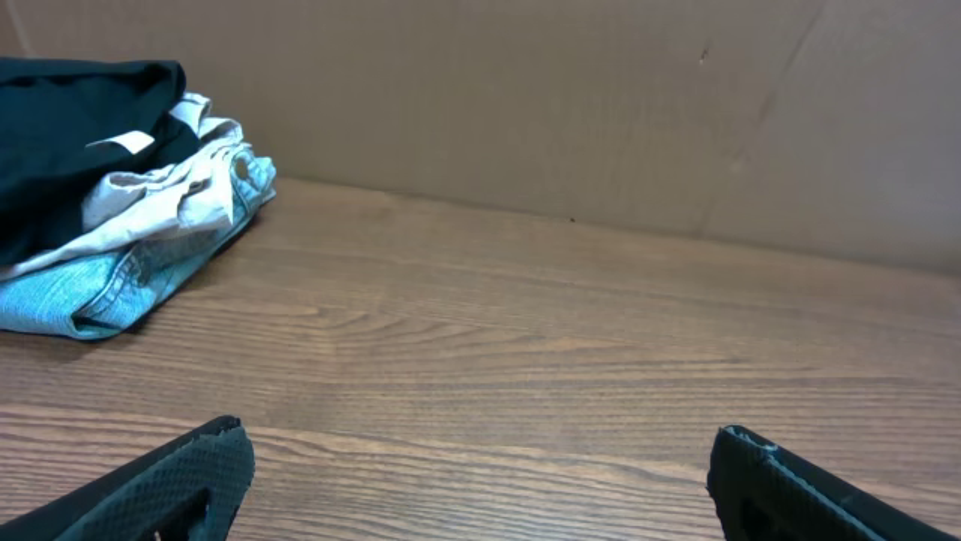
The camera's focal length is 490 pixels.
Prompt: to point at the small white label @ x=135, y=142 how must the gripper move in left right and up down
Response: 0.251 meters left / 0.002 meters up

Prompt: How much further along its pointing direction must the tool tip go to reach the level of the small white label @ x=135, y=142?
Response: 0.285 meters

